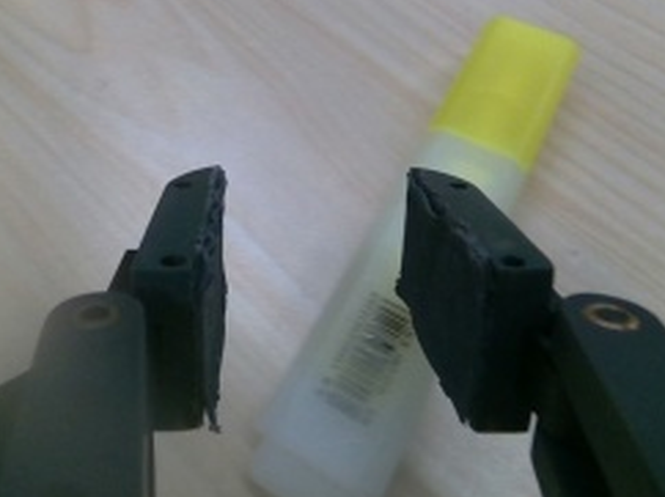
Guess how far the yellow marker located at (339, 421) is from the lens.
12.1 cm
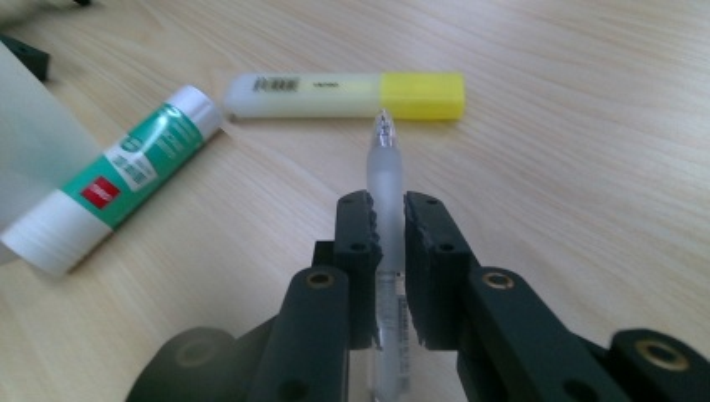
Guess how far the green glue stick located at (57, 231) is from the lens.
14.2 cm
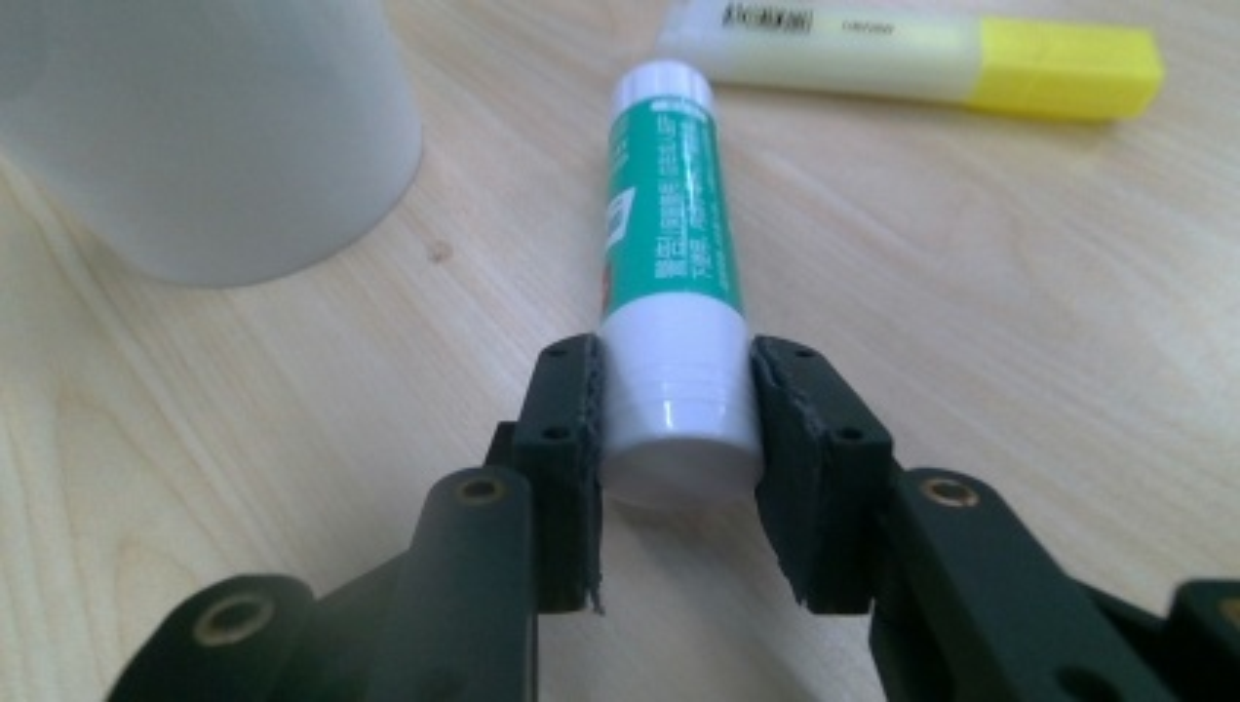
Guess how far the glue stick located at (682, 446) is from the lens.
8.4 cm
